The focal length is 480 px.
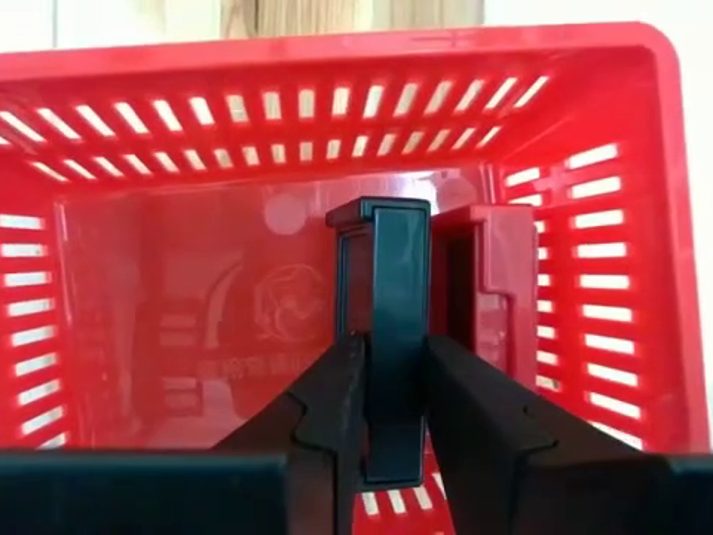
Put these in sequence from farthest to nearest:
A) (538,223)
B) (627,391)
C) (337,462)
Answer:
(538,223), (627,391), (337,462)

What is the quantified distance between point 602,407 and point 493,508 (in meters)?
0.058

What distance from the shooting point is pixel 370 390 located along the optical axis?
0.328ft

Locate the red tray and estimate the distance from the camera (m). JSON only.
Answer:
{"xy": [9, 283], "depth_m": 0.113}

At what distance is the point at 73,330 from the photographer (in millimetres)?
130

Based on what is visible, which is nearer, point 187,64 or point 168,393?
point 187,64

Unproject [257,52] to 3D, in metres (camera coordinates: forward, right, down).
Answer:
(0.082, -0.017, -0.036)

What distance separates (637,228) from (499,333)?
0.035 m

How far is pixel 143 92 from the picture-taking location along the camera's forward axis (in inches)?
3.41

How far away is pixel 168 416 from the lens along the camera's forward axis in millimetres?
133

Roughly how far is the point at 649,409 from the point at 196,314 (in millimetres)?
112

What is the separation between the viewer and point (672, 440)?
0.096 m

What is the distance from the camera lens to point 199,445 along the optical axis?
134 mm

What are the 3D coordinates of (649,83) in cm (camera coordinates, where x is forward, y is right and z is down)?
(9.2, 5.6, -3.5)

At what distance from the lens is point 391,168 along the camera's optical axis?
0.457ft

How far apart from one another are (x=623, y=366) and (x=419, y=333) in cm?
4.6

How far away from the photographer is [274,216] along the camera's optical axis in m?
0.136

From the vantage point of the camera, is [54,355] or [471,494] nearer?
[471,494]
